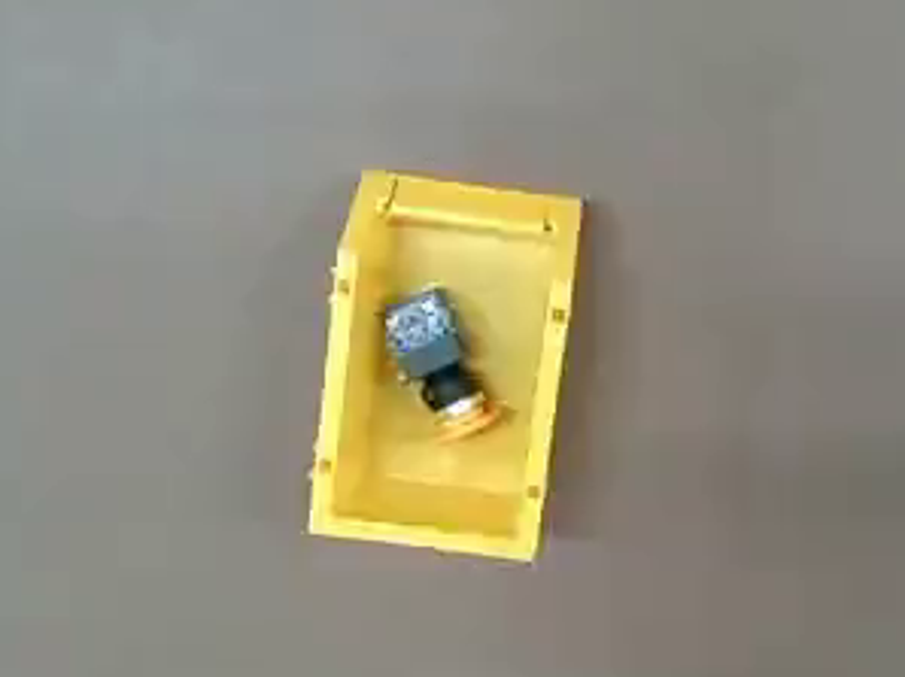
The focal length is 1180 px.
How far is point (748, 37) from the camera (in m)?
0.629
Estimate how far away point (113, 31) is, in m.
0.620
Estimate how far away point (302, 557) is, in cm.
66.3
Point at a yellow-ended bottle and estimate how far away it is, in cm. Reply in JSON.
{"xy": [426, 338], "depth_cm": 61.3}
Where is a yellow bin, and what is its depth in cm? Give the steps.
Location: (438, 499)
Endpoints: (420, 543), (468, 182)
Apparent span = sqrt((468 - 420)**2 + (543 - 182)**2) = 364 px
Real span ~ 18.4 cm
Depth = focal length * real span / apparent span = 1180 * 18.4 / 364 = 59.6 cm
